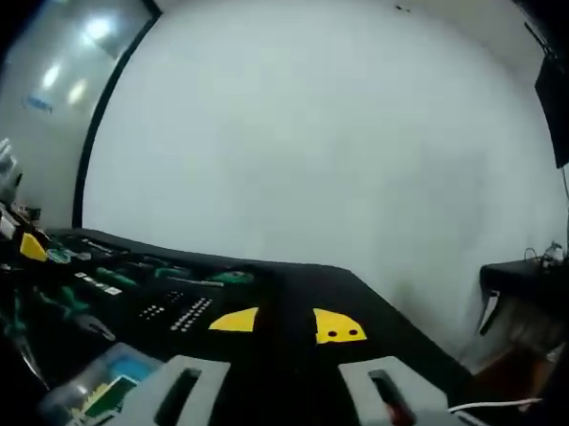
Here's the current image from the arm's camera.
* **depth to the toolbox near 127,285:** 7.2 inches
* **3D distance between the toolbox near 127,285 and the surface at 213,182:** 18.6 inches
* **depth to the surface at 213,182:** 24.3 inches
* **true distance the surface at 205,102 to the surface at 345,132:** 20.1 inches
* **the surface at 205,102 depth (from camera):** 24.8 inches
